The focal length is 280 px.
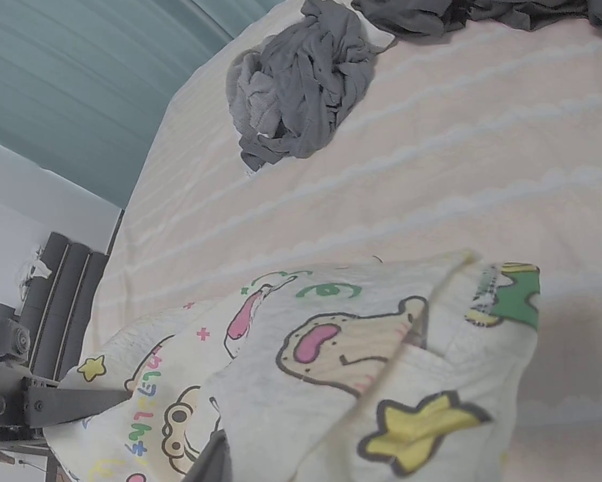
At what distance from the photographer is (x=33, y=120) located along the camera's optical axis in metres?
1.293

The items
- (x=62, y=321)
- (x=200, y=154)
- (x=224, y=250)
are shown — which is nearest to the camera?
(x=224, y=250)

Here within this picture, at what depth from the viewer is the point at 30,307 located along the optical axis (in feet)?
4.118

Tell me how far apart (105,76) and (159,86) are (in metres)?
0.331

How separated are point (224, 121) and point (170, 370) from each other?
58.5 cm

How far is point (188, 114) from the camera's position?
2.725 ft

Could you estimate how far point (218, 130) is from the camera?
1.918ft

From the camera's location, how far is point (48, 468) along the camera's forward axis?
1042 millimetres

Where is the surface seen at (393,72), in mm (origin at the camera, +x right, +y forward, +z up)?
(127, 345, 220)

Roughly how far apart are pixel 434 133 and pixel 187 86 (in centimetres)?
116.9

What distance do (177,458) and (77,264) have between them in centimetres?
222.2

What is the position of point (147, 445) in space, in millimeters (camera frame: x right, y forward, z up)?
(-76, 104, -104)

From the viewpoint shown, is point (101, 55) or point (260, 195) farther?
point (101, 55)

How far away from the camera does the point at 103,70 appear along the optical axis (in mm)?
1225

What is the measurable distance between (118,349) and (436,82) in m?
0.406

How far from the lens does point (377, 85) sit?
13.78 inches

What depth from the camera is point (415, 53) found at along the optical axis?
33.8 centimetres

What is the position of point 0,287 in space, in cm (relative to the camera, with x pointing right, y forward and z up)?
(-200.8, 117.6, -23.5)

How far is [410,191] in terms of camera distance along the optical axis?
0.251 metres

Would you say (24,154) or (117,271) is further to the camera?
(24,154)

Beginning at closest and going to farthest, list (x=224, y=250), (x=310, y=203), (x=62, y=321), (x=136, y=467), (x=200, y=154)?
(x=136, y=467) → (x=310, y=203) → (x=224, y=250) → (x=200, y=154) → (x=62, y=321)

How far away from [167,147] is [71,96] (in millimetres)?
1257

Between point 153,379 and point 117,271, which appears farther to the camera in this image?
point 117,271
